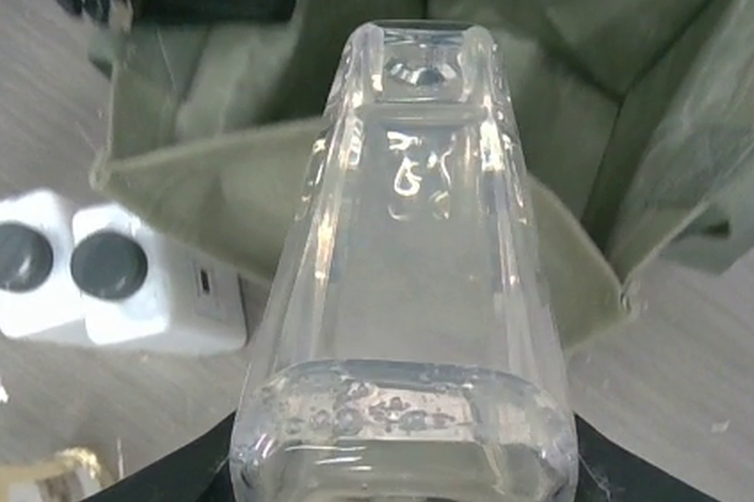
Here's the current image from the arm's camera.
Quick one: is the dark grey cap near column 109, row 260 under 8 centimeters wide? yes
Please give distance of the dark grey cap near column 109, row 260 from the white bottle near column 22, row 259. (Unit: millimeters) 46 millimeters
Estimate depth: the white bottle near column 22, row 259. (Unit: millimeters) 352 millimeters
